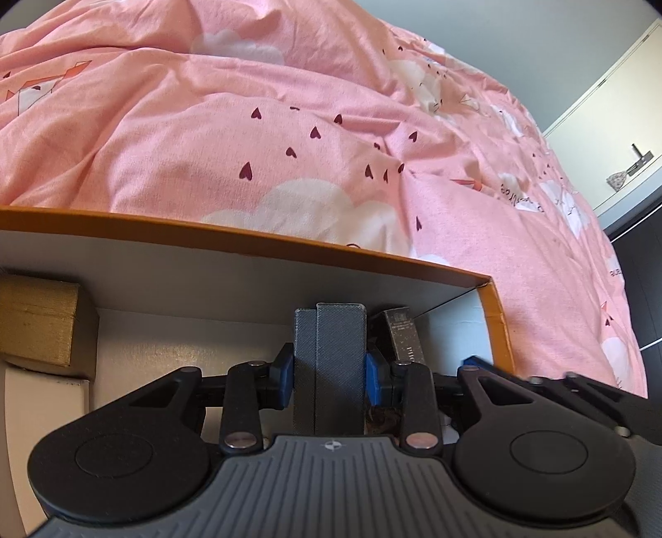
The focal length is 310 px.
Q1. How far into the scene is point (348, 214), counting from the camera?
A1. ~256 mm

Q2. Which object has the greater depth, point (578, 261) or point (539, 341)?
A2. point (578, 261)

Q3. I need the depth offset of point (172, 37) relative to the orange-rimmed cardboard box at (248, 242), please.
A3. ~163 mm

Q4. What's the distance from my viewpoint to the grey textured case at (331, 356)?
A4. ~132 mm

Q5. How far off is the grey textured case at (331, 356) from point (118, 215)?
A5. ~104 mm

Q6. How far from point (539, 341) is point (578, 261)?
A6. ~457 mm

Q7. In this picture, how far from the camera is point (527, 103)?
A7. ~1608 mm

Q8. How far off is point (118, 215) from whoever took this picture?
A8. ~89 mm

